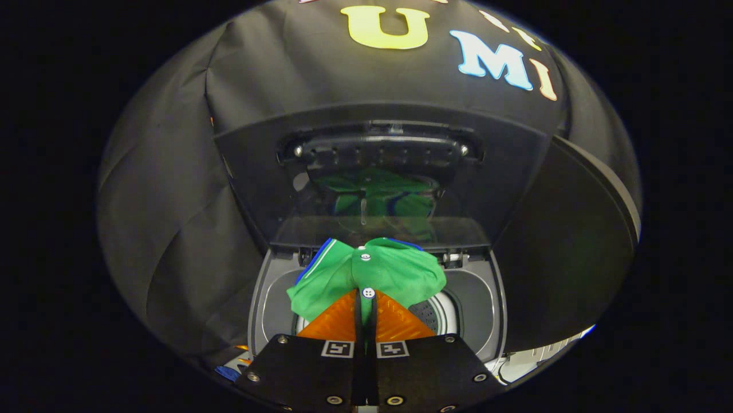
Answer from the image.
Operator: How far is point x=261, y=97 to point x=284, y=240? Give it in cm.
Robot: 45.5cm
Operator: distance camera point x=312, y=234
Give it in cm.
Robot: 28.4cm
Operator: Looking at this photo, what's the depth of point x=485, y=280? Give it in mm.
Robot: 256mm
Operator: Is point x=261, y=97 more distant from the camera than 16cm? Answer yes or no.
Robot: Yes
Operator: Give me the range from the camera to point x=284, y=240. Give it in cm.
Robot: 29.6cm
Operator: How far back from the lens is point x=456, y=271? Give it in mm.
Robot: 274mm
